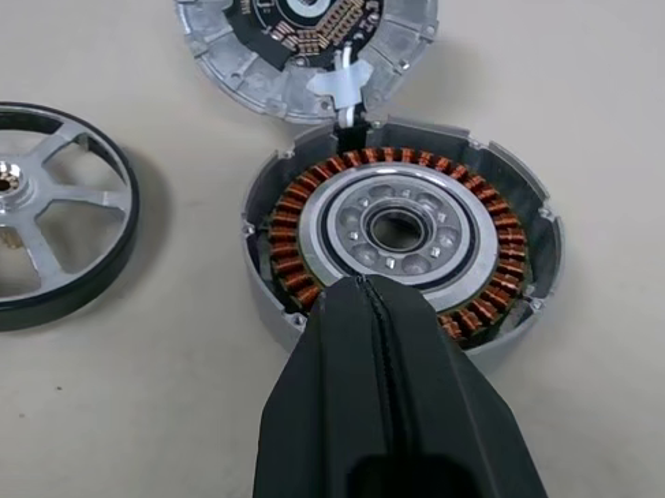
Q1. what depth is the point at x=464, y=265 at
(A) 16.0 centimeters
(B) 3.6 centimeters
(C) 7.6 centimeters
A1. A

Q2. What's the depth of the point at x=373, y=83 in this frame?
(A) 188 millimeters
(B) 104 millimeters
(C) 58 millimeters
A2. A

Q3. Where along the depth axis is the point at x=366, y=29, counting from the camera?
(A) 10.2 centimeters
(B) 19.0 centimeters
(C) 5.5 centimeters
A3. B

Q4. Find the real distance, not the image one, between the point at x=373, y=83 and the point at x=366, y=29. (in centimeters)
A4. 2.1 centimeters

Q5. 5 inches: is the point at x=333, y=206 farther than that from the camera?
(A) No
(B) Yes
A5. B

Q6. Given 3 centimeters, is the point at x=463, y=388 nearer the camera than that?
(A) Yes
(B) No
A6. B

